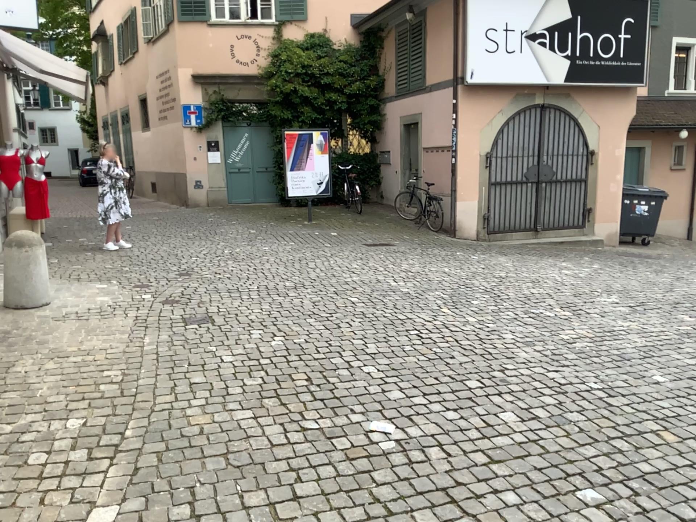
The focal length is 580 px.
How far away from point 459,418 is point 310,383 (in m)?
0.98

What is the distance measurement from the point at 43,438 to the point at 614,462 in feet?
9.40

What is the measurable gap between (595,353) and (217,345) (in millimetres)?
2917

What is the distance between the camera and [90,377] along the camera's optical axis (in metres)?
3.65

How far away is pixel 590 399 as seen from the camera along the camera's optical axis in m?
3.62

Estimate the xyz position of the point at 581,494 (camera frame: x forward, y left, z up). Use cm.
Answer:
(259, -108, -105)

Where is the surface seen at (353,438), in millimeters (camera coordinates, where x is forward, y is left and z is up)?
(3016, -59, -924)

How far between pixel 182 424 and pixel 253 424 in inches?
14.8

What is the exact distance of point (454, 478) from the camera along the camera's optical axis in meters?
2.68

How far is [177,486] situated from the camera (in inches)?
99.8

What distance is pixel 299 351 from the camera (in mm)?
4312

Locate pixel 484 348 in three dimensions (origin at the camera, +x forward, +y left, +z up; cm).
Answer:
(451, -111, -68)

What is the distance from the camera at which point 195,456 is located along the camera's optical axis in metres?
2.78

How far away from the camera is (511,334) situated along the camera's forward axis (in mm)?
4863

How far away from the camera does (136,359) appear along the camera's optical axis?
4008 mm

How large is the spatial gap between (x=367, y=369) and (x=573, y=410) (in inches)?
52.3

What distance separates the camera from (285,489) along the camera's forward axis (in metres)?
2.53
